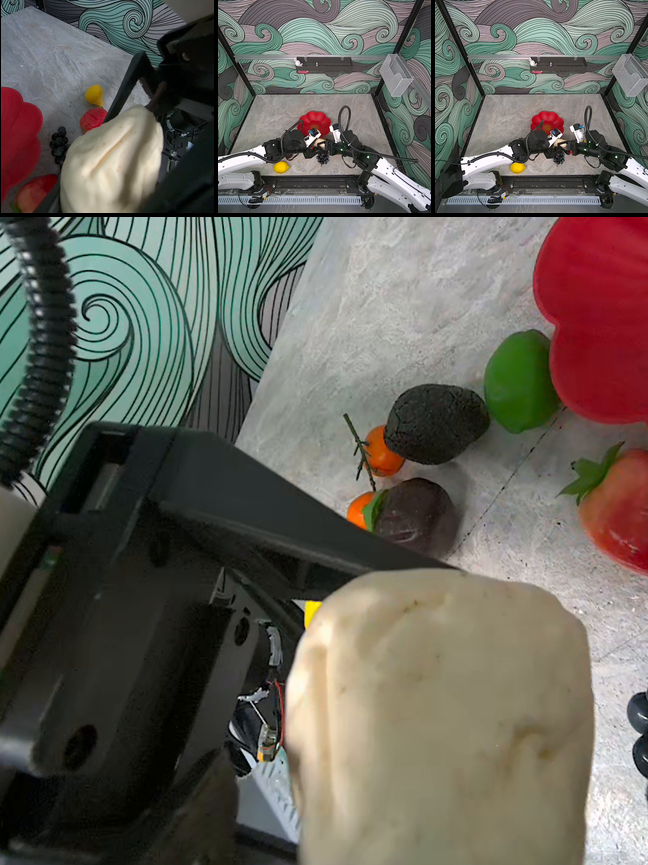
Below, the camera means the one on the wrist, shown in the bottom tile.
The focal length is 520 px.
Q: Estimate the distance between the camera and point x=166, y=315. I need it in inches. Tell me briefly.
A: The picture puts point x=166, y=315 at a depth of 27.1 in.
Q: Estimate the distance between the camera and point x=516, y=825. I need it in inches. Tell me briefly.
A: The picture puts point x=516, y=825 at a depth of 2.9 in.
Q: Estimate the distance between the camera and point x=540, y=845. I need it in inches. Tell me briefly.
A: The picture puts point x=540, y=845 at a depth of 2.9 in.
